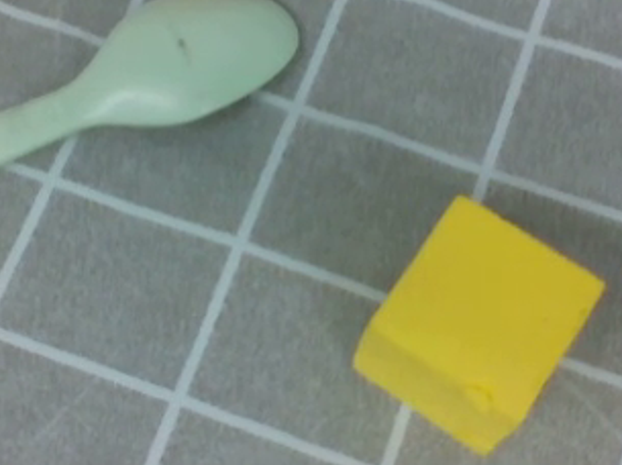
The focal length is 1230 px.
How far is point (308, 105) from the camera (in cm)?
30.4
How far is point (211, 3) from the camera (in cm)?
30.1
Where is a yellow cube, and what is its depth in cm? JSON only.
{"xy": [470, 335], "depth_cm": 24.6}
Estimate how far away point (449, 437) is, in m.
0.27
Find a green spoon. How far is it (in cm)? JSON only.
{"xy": [188, 54], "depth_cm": 29.3}
